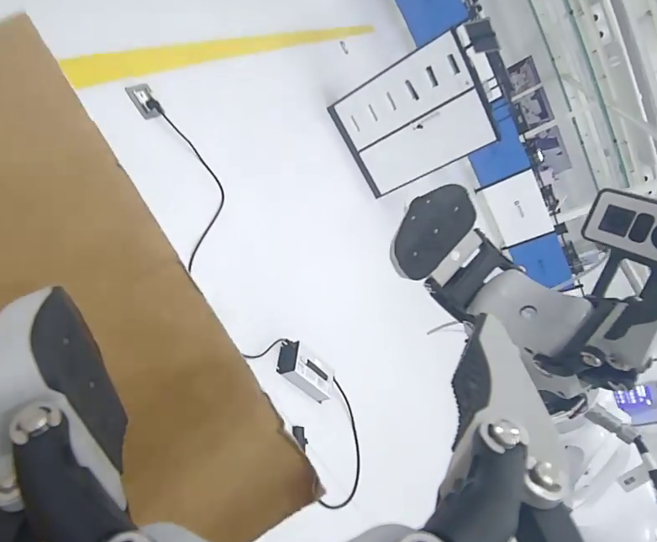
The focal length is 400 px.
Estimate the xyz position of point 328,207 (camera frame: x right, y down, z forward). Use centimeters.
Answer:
(-0.4, -35.2, 229.7)

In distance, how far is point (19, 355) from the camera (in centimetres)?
7.3

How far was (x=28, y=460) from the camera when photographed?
0.062 meters

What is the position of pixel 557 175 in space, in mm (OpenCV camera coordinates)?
(3107, -1302, 5905)

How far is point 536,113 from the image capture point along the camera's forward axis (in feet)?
18.851

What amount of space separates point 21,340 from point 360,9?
184.48 inches

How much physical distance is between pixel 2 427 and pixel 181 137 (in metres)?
1.583

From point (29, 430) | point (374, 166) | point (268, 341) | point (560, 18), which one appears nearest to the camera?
point (29, 430)

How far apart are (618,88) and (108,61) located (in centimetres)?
659.7

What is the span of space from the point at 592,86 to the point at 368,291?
17.751 ft

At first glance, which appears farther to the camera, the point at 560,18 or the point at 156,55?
the point at 560,18

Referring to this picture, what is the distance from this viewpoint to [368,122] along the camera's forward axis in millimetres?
2757

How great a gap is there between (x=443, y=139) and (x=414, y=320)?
116.0 cm

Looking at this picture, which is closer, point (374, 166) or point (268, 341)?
point (268, 341)

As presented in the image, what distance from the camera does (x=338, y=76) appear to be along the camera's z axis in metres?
3.070

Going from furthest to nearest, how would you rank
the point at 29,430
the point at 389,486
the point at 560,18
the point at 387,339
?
the point at 560,18 > the point at 387,339 > the point at 389,486 > the point at 29,430

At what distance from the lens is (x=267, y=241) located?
170.7 cm

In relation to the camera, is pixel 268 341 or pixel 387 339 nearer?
pixel 268 341

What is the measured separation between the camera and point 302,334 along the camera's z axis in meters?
1.678

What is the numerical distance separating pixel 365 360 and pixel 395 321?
50.8 centimetres

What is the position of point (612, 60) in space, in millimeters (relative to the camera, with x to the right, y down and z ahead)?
(3668, -2731, 5567)

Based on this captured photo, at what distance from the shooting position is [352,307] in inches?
83.87

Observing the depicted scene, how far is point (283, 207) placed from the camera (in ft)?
6.275
